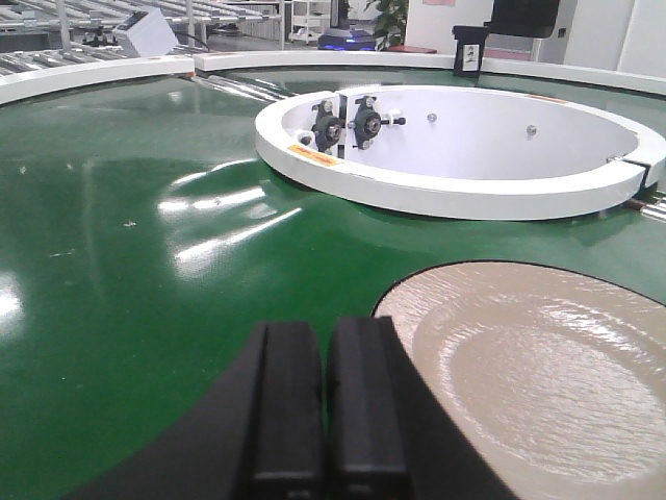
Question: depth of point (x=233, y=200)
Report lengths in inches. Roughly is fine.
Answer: About 23 in

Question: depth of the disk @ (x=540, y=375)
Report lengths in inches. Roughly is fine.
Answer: About 12 in

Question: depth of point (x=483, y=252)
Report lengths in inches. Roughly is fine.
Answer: About 19 in

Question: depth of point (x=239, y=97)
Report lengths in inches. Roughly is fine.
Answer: About 41 in

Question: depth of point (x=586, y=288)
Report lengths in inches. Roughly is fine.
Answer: About 14 in

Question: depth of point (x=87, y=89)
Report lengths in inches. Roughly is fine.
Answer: About 42 in

